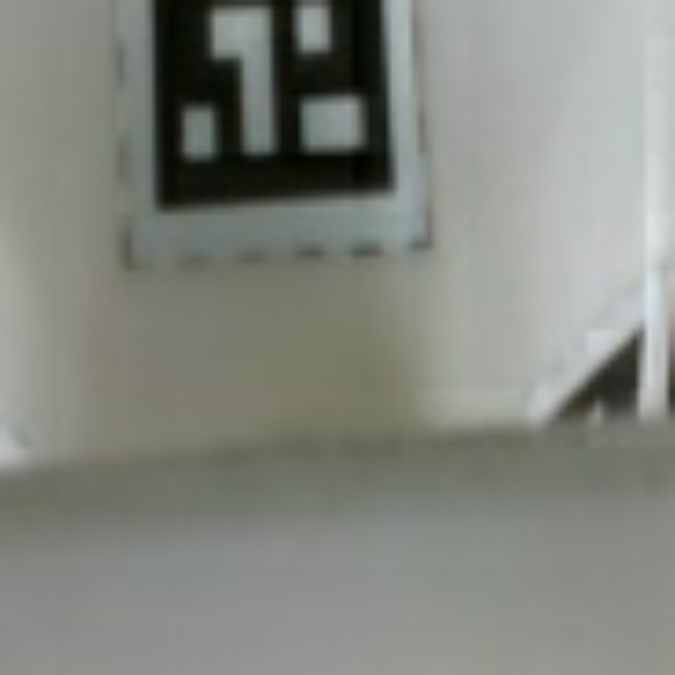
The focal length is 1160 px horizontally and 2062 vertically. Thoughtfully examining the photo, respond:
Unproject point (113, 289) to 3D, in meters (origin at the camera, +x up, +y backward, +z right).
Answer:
(0.003, -0.111, -0.022)

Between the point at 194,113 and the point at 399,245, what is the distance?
0.070 feet

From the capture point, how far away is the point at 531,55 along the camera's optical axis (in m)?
0.114

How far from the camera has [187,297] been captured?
0.111 meters

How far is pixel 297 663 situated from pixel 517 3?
1.98 inches

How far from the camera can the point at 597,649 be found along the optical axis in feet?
0.267

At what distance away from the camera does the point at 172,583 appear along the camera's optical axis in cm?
7.6

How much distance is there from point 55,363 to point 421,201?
37 millimetres

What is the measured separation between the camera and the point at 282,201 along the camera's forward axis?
112mm

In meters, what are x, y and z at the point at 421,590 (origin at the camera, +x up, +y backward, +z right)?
(-0.010, -0.078, 0.006)

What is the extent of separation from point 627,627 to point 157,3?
54mm

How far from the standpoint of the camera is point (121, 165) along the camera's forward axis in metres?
0.110

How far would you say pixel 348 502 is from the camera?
0.253 ft

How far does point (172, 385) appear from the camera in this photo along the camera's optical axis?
0.112 meters

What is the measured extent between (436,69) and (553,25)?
1.2cm

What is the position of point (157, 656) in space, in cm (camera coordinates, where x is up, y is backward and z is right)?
(-1.2, -7.7, -1.2)

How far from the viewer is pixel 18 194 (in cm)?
10.9

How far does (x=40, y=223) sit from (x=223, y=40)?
0.020 metres
